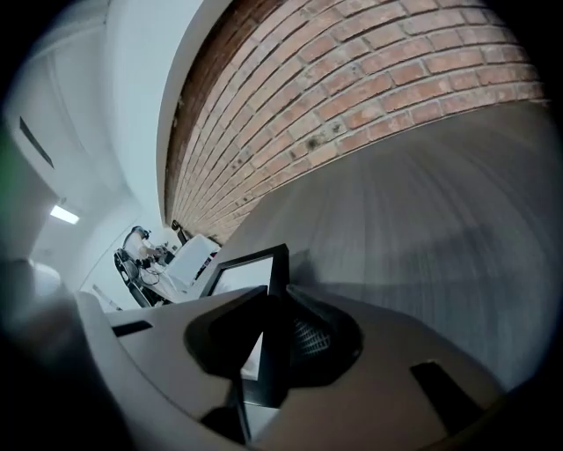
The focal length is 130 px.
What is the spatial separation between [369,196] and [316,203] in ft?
0.375

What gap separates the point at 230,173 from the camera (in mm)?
698

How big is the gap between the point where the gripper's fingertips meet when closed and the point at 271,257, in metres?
0.043

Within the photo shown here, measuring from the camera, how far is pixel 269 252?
15.2cm

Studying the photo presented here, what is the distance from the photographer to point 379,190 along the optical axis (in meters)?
0.180

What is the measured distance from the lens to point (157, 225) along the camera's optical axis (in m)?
2.593

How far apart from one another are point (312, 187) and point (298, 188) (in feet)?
0.252

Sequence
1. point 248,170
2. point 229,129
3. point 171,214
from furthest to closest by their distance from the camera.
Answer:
point 171,214 → point 248,170 → point 229,129

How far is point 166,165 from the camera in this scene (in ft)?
3.007

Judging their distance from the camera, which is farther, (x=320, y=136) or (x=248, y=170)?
(x=248, y=170)

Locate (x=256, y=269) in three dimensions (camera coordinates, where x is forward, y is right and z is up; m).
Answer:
(0.144, -0.026, -0.053)

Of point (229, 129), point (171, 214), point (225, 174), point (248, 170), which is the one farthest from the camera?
point (171, 214)

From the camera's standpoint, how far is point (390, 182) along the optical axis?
17.5cm

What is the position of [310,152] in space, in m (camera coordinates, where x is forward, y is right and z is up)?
(0.444, 0.115, 0.252)

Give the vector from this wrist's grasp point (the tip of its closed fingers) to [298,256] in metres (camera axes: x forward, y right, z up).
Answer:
(0.087, 0.036, 0.001)

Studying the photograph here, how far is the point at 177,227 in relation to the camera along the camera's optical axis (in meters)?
2.176

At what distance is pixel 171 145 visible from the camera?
0.723 metres

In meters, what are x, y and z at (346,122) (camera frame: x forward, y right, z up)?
(0.324, 0.203, 0.302)

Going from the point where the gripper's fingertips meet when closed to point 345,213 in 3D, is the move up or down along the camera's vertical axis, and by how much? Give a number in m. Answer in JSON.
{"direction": "up", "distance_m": 0.067}

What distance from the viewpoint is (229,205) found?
92.7cm

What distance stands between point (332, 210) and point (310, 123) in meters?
0.337

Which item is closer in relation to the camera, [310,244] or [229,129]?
[310,244]

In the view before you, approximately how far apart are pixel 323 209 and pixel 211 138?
2.212ft

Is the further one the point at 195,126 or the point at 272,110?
the point at 195,126

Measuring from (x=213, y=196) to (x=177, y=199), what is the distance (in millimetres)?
825

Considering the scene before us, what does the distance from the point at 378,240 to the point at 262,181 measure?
59.2 cm

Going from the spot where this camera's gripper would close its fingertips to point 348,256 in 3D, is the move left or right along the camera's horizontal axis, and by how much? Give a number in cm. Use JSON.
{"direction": "right", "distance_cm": 8.7}
